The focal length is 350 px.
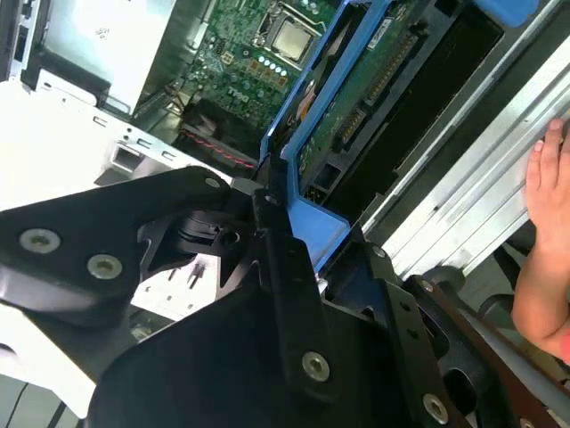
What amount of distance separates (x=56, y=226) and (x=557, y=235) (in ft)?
2.053

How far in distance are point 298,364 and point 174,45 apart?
1.114ft

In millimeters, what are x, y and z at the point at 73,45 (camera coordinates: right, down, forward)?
(-164, -129, 271)

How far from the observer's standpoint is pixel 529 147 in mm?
486

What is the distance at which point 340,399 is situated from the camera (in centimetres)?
6.9

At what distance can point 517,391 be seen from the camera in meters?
0.089

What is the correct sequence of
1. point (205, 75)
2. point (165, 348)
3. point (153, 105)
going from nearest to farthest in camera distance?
point (165, 348) < point (153, 105) < point (205, 75)

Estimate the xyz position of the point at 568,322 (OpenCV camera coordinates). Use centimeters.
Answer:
(49.2, 19.1, 60.2)

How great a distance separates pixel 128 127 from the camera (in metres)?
0.290

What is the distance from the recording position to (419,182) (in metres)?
0.316

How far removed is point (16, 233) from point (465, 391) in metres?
0.114

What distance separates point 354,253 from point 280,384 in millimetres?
76

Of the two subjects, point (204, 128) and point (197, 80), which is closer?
point (204, 128)

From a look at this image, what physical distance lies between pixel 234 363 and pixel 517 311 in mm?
769

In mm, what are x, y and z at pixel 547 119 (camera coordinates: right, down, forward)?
(352, -122, 466)

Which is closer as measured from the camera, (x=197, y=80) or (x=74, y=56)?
(x=74, y=56)

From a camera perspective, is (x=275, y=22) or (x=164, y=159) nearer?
(x=164, y=159)

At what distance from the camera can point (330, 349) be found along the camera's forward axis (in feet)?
0.231

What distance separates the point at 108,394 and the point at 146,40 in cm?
28.1

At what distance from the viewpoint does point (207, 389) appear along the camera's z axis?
0.061 meters

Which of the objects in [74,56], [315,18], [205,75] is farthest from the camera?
[205,75]

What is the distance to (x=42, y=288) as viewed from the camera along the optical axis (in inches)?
2.45

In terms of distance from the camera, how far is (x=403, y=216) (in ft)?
1.089
